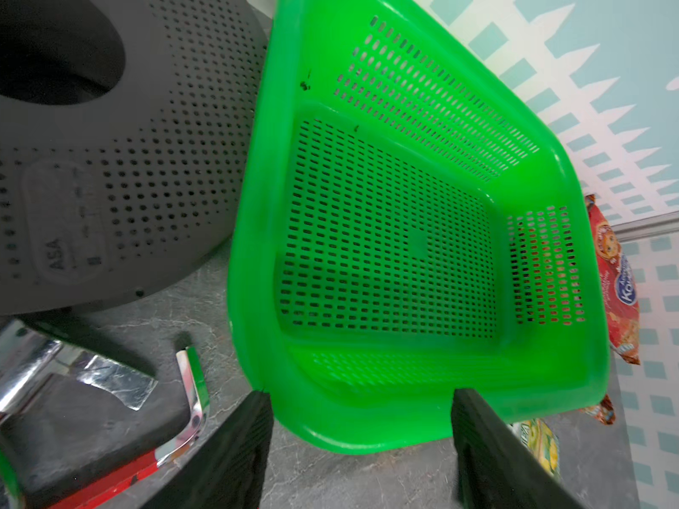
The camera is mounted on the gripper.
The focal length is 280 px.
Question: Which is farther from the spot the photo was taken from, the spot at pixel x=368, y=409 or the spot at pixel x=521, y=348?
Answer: The spot at pixel x=521, y=348

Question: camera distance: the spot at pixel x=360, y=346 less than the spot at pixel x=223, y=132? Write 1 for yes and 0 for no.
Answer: 0

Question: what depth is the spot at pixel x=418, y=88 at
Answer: 10.2 in

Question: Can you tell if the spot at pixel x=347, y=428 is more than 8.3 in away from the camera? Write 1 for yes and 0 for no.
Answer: 0

